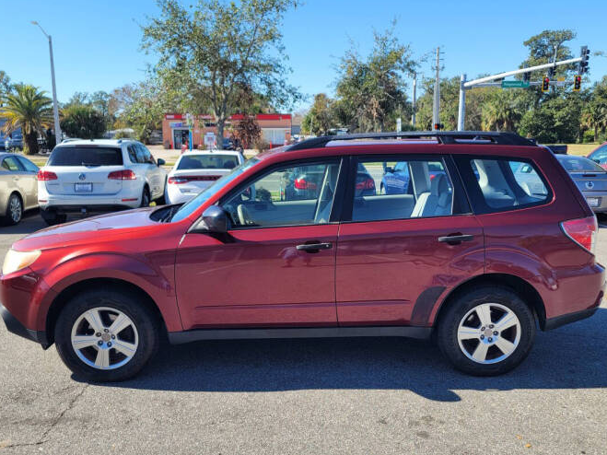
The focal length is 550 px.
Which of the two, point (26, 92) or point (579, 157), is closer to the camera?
point (579, 157)

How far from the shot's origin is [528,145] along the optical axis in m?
4.27

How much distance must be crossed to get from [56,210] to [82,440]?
322 inches

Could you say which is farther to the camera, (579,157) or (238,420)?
(579,157)

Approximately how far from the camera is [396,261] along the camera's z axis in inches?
153

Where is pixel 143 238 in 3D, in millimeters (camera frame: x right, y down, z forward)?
(-1140, 76, 3897)

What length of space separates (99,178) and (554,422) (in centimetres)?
920

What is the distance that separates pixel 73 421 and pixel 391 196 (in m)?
2.75

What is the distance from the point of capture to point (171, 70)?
21797mm

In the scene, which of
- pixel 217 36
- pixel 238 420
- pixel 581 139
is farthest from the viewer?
pixel 581 139

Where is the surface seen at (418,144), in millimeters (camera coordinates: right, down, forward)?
(881, -637, 4190)

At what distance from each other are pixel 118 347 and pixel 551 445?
293 centimetres

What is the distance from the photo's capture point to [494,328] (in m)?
4.00

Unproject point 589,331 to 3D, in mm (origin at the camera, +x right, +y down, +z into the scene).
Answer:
(2672, 967, 5070)

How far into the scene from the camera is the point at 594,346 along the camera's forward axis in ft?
15.4

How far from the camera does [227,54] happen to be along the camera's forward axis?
2200 cm

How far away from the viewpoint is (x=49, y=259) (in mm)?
3898

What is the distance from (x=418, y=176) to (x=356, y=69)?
3141 centimetres

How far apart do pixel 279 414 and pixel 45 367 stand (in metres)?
2.06

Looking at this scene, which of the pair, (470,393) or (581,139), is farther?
(581,139)

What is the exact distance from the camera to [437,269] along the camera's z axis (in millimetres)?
3912

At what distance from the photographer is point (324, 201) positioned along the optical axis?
13.3ft

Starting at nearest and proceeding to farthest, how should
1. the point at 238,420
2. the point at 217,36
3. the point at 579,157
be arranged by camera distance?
the point at 238,420 < the point at 579,157 < the point at 217,36
